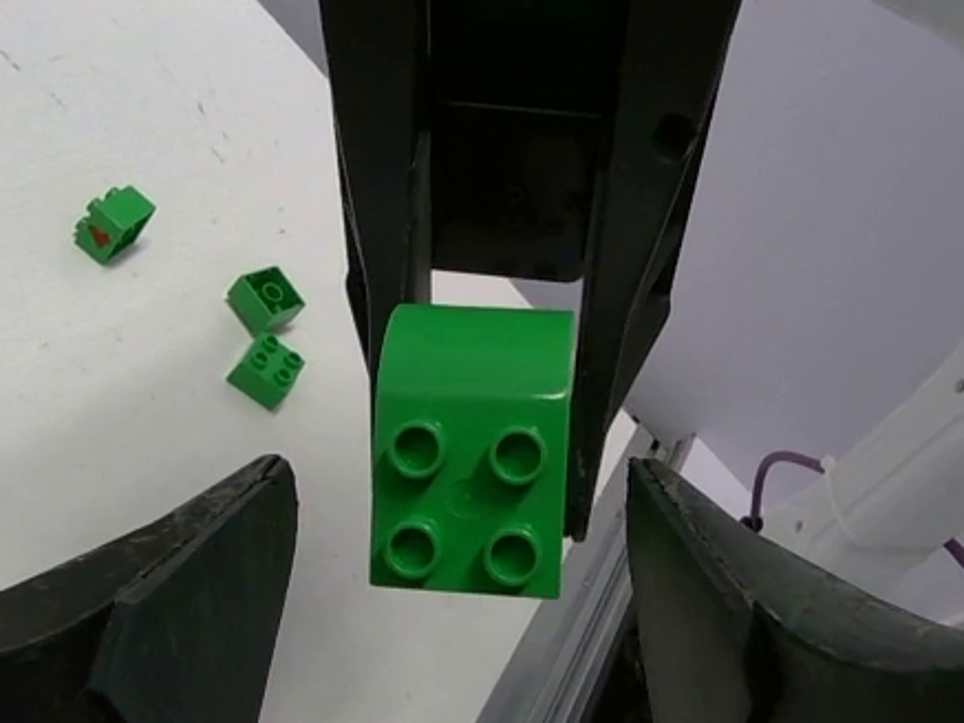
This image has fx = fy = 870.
- Slicing the image top to bottom at a point between the green brick @ (263, 298) and the green lego @ (473, 380), would the green lego @ (473, 380) be in the right or left half?
[A] right
[B] left
- A
- If the arm was aimed at the green brick @ (263, 298) but stopped at the green lego @ (473, 380), on which side of its target did it miss, right or left?
[A] left
[B] right
- B
- If the gripper always grabs whichever remaining object is closest to the camera, would it grab the green brick @ (263, 298) earlier than the green lego @ (473, 380)?
[A] no
[B] yes
- A
